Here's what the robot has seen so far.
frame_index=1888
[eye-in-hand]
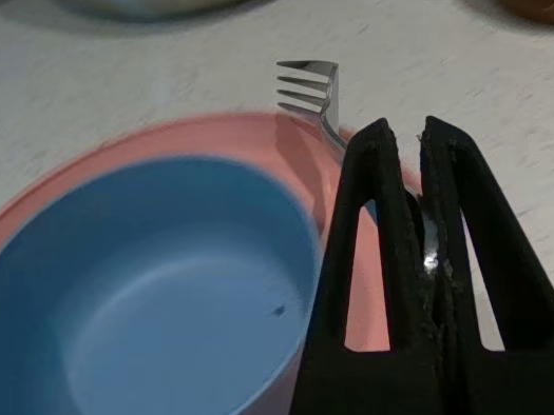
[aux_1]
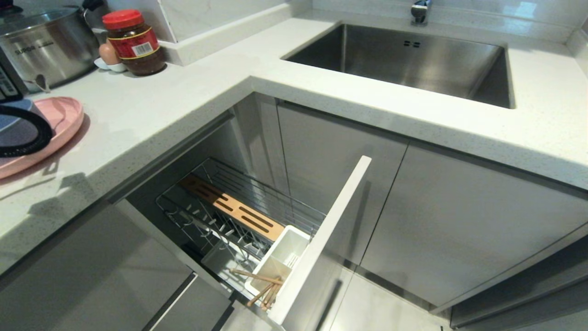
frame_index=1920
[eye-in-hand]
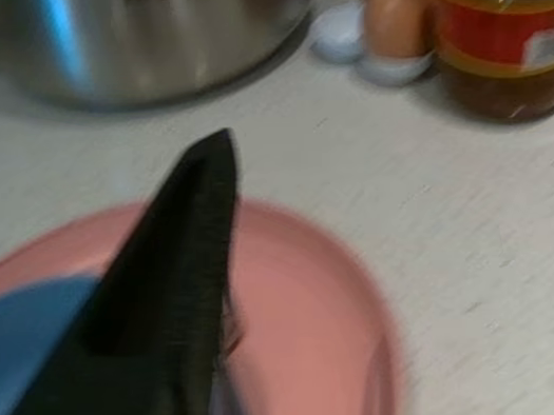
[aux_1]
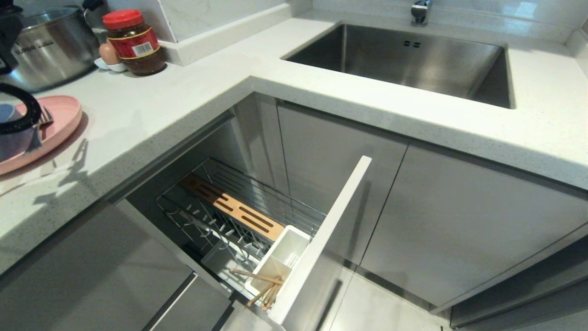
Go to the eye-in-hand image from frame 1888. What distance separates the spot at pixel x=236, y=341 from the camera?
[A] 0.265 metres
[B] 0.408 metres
A
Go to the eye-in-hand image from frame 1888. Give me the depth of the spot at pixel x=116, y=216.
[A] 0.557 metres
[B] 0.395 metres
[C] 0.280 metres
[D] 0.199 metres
C
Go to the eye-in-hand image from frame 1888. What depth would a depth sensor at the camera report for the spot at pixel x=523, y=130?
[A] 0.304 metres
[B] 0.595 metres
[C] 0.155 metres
A
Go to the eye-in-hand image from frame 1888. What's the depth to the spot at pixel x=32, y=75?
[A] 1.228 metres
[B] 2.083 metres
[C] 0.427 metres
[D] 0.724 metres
C
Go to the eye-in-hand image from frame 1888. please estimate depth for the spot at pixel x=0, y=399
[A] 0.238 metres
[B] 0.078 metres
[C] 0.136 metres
A
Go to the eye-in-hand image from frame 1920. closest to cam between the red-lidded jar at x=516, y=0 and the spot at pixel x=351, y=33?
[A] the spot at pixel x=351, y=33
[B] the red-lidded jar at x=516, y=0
B
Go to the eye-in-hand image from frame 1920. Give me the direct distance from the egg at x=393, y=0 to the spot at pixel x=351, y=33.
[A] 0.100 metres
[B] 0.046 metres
B
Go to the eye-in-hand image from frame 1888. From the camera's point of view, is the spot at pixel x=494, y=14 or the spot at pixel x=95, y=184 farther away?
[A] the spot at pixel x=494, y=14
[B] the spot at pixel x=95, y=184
A
